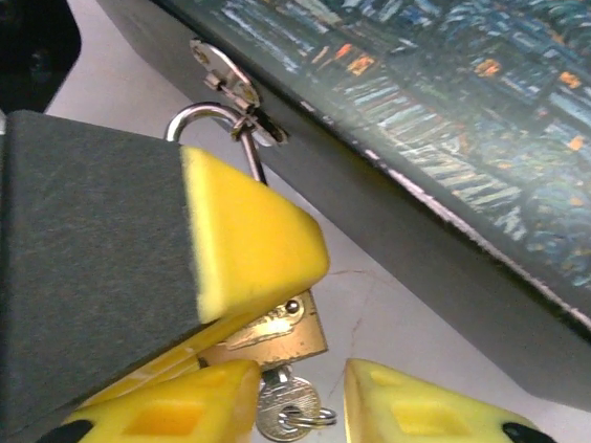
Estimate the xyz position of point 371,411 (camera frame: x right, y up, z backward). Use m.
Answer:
(0.013, -0.031, -0.067)

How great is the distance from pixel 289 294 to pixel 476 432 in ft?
0.134

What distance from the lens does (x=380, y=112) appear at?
0.254ft

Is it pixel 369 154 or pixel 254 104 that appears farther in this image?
pixel 254 104

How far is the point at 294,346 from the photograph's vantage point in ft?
0.304

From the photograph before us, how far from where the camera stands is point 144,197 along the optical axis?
2.91 inches

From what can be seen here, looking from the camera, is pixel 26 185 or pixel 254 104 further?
pixel 254 104

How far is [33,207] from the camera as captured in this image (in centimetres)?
7.0

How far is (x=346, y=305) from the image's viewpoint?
5.92 inches

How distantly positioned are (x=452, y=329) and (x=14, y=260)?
130 mm

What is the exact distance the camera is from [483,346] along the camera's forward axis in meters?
0.128

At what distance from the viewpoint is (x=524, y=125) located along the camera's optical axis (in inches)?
2.83

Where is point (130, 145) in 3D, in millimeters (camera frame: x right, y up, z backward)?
(-31, 15, -78)

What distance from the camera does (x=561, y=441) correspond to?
12.8cm

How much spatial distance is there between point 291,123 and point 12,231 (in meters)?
0.059

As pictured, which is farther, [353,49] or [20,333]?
[353,49]

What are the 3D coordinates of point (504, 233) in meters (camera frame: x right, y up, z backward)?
(0.035, -0.002, -0.068)

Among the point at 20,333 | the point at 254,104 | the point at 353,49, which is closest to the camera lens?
the point at 20,333

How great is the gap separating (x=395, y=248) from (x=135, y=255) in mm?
71

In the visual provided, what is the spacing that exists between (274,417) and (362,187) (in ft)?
0.202

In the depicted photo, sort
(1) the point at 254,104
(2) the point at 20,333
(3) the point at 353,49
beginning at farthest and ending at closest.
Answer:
1. (1) the point at 254,104
2. (3) the point at 353,49
3. (2) the point at 20,333

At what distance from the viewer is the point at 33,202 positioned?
0.229 feet
